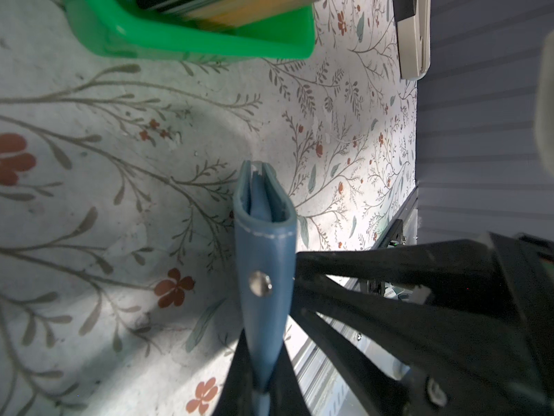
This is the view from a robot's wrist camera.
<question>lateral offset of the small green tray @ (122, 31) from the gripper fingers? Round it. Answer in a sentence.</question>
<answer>That's 0.03 m left.</answer>
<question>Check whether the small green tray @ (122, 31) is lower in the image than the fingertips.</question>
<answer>No.</answer>
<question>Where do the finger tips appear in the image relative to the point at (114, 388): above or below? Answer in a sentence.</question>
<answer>In the image, the finger tips are above the point at (114, 388).</answer>
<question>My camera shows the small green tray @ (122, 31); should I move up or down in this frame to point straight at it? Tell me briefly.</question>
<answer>Up in the wrist-cam view.</answer>
